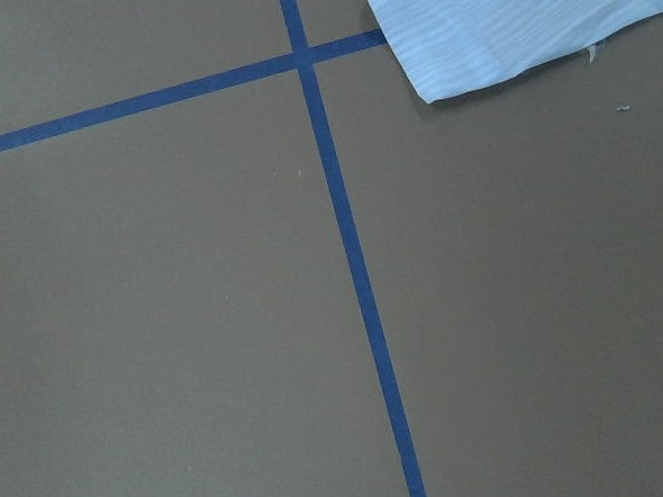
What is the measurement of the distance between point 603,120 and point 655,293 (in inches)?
4.32

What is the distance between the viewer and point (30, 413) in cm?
39.6

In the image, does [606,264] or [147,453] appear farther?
[147,453]

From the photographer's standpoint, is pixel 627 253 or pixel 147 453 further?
pixel 147 453

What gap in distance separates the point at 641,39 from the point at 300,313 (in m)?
0.27

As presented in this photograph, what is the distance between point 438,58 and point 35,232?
275 millimetres

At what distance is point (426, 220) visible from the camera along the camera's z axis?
374mm

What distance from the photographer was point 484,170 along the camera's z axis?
0.37 metres

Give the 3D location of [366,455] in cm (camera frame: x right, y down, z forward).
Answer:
(2.2, 13.0, 38.3)

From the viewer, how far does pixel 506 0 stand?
36.3cm

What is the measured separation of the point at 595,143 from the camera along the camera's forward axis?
365mm

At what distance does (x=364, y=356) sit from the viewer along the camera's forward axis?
38.0 cm

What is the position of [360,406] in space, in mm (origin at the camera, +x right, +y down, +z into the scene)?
(18, 99, 382)

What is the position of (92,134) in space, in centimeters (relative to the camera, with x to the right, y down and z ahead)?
(-15.1, -7.2, 38.5)

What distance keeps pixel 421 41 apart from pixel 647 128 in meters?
0.15

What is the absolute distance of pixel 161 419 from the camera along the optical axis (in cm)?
39.1

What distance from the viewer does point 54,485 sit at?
0.40m

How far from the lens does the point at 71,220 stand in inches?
15.29

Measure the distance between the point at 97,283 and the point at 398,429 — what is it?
0.692 feet

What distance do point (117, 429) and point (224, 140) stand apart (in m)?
0.20
